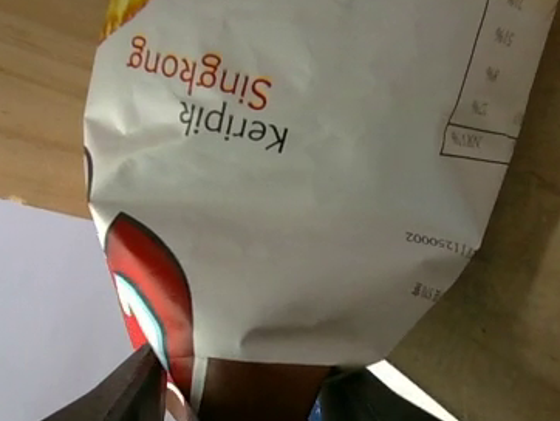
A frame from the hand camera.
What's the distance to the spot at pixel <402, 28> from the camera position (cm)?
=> 10.4 cm, roughly.
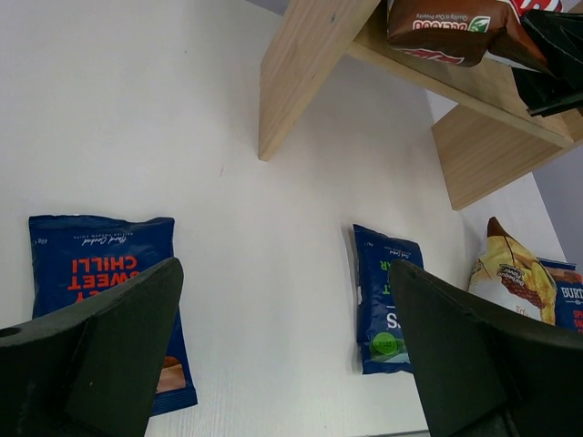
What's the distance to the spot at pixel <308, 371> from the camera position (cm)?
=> 40.9 cm, roughly.
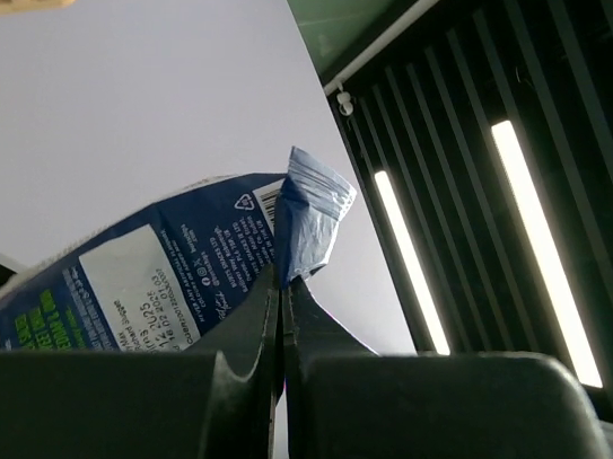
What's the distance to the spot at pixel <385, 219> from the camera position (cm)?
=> 261.9 cm, roughly.
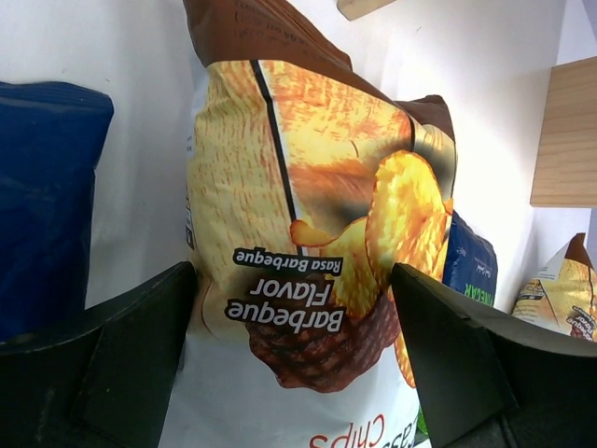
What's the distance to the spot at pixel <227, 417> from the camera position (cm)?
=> 11.6 cm, roughly.
